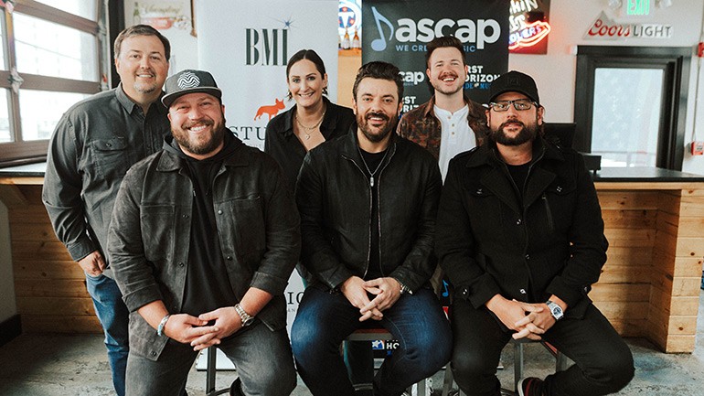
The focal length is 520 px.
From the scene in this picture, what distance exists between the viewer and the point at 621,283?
10.5ft

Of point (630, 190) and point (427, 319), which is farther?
point (630, 190)

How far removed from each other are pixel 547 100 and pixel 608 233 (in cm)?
283

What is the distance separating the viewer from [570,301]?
6.17ft

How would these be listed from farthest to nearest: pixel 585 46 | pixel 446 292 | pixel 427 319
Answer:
pixel 585 46 → pixel 446 292 → pixel 427 319

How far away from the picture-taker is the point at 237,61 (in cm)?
268

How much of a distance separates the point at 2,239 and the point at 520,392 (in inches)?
117

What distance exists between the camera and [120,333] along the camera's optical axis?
2107 millimetres

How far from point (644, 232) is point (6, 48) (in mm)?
4248

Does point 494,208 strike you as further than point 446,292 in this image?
No

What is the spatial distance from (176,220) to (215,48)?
4.13ft

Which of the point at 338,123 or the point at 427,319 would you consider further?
the point at 338,123

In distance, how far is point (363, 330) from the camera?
1.92 m

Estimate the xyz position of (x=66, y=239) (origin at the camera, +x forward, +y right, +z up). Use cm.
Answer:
(202, -110, -16)

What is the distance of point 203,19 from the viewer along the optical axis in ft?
8.74

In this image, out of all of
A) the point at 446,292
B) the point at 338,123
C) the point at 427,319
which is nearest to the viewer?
the point at 427,319

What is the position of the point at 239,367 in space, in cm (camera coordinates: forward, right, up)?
(176, -38, -57)

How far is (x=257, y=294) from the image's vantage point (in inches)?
69.4

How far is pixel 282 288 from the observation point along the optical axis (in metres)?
1.80

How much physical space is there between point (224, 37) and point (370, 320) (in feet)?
5.31

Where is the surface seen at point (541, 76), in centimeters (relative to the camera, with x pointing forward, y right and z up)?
(557, 202, 129)

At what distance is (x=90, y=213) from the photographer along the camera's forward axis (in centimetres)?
200

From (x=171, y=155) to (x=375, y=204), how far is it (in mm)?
765
